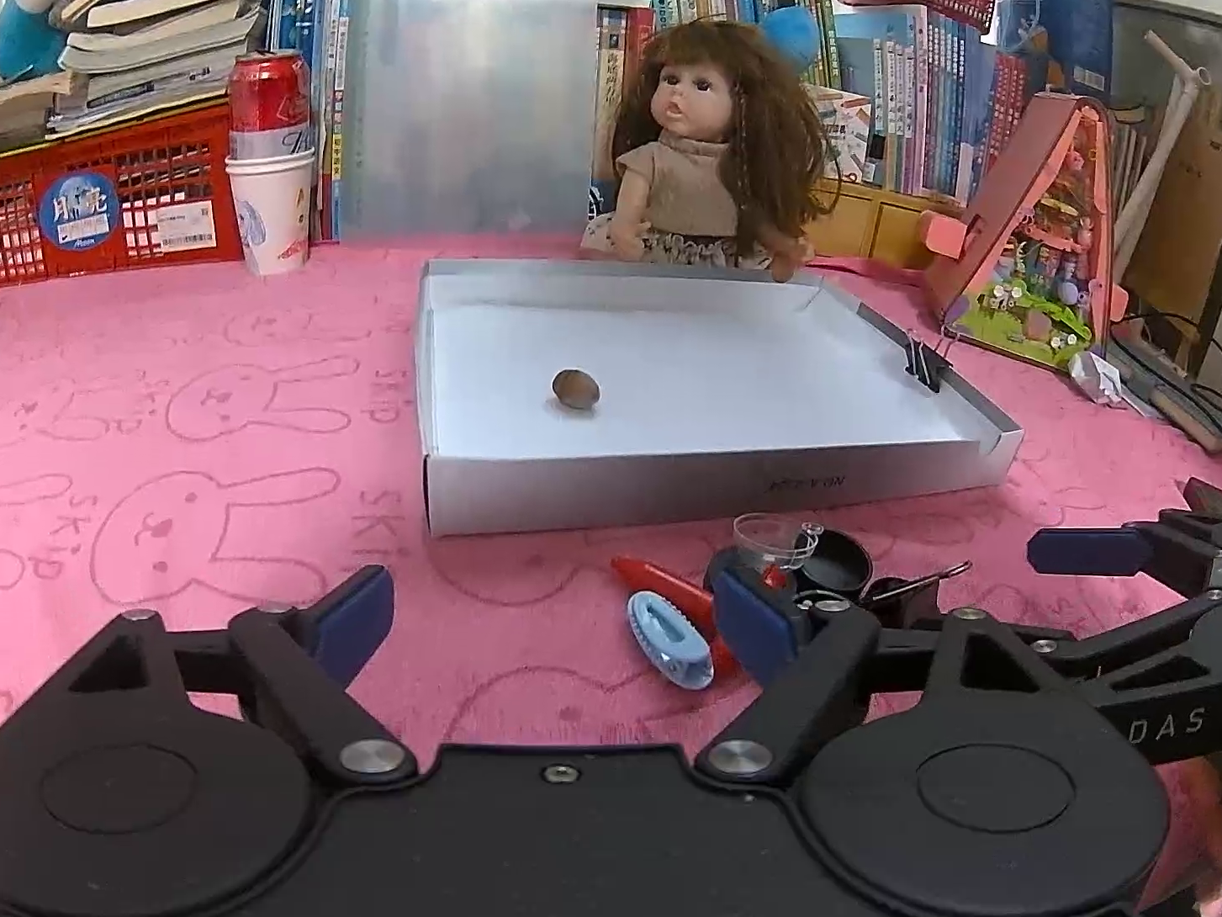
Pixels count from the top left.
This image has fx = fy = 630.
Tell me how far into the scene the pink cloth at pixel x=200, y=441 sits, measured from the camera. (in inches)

10.4 inches

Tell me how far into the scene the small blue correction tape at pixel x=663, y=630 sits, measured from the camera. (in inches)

7.3 inches

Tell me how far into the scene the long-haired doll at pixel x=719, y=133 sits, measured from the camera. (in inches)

17.7 inches

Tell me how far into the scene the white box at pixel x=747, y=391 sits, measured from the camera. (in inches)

13.5 inches

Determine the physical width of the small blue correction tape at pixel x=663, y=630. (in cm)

1.7 centimeters

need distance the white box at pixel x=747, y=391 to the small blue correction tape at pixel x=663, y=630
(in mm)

193 millimeters

